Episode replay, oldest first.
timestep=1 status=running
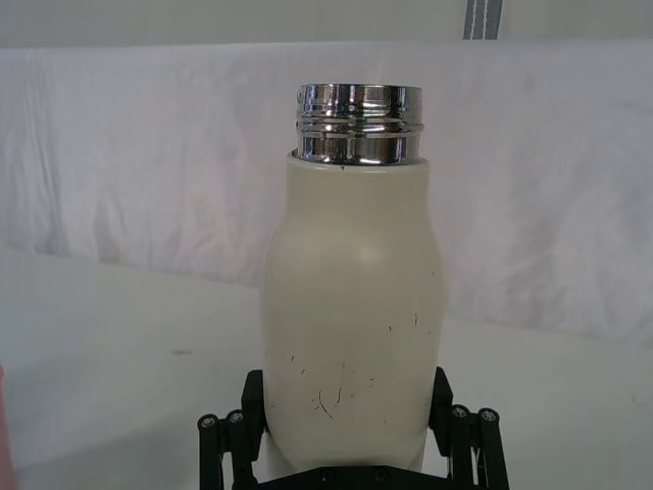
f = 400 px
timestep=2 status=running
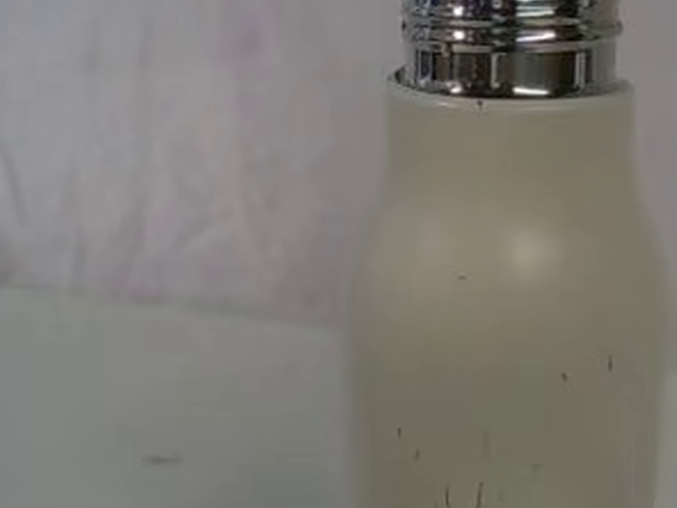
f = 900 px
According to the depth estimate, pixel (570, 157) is 0.16 metres from the camera.
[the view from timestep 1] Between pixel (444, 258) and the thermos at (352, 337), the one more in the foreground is the thermos at (352, 337).
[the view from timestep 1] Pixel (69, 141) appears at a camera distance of 0.62 metres.
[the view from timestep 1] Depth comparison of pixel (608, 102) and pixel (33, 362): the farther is pixel (608, 102).
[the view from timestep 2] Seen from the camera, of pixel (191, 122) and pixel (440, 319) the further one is pixel (191, 122).
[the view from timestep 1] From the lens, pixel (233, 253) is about 0.60 metres away.
